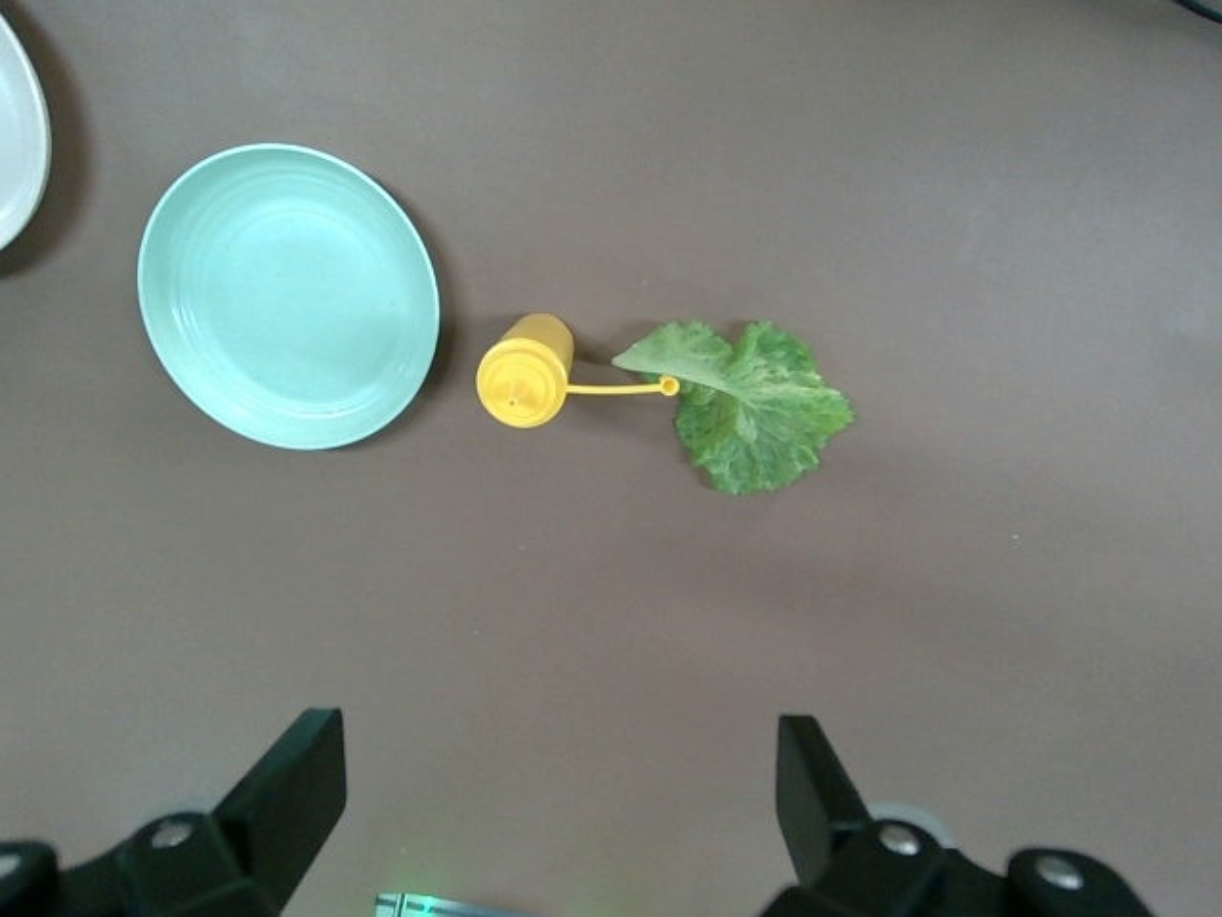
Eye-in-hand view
The real-world width of the mint green plate is close to 0.199 m.
The mint green plate has a depth from the camera of 0.507 m.
The straight-line distance between the leaf @ (x=757, y=415) and the mint green plate @ (x=291, y=310) is 0.331 m.
The leaf appears at a camera distance of 0.518 m.
